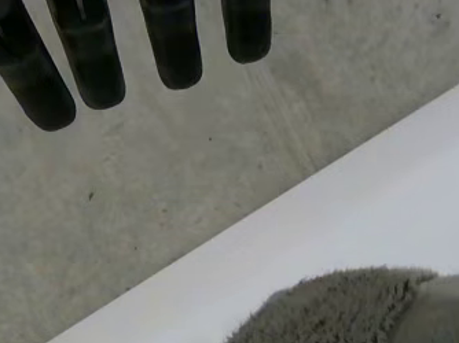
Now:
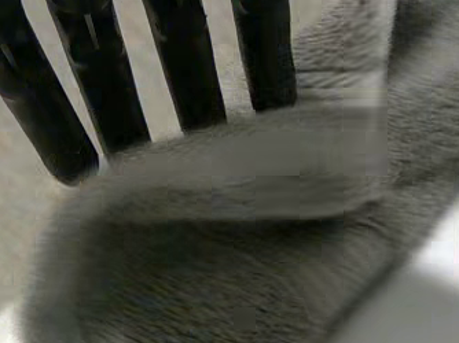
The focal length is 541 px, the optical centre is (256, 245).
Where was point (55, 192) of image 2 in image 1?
[33, 276]
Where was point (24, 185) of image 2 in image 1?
out of view
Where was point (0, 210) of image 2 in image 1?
out of view
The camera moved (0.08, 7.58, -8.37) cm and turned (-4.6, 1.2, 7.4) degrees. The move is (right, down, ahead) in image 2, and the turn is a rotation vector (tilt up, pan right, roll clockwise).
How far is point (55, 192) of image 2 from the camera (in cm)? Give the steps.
Match in image 1: (33, 276)
Lens distortion: small
Corrected for the turn = (33, 276) rotated by (4.6, -1.2, -7.4) degrees = (24, 262)
Shift in y = 262 - 192 = 70 px
Pixels from centre = 262 - 245 = 17 px
Depth = (focal length * move down - pixels from centre * move ahead) / shift = (541 * 7.58 - 17 * (-8.37)) / 70 = (4100.78 - (-142.29)) / 70 = 4243.07 / 70 = 60.6 cm
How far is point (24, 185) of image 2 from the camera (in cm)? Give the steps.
Match in image 1: out of view, so can't triangulate
Depth by eye ≈ 59.1 cm
